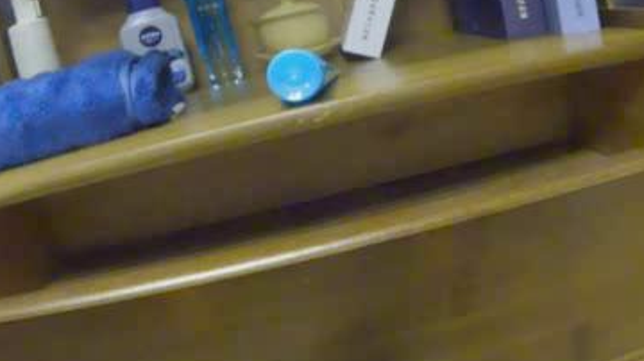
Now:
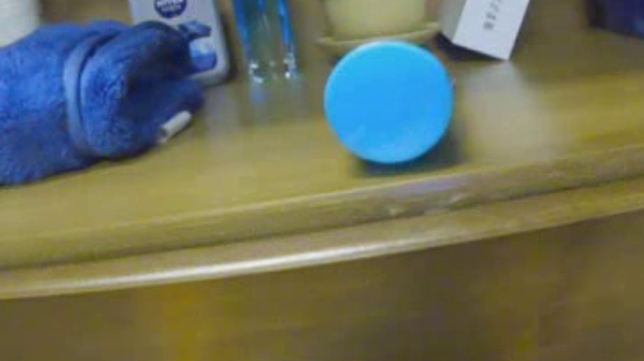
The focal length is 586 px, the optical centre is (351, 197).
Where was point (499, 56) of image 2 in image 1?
[374, 56]
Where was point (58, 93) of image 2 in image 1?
[119, 90]
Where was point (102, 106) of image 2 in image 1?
[145, 96]
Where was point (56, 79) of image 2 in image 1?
[116, 82]
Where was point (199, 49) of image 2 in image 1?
[176, 67]
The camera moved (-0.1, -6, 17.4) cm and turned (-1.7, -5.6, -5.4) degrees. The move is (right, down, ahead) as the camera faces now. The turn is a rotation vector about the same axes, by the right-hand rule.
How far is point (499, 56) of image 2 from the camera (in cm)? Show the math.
In image 1: (374, 56)
Lens distortion: too large to triangulate
Depth ≈ 30.3 cm
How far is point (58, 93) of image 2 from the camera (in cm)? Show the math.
In image 1: (119, 90)
Lens distortion: too large to triangulate
Depth ≈ 18.8 cm
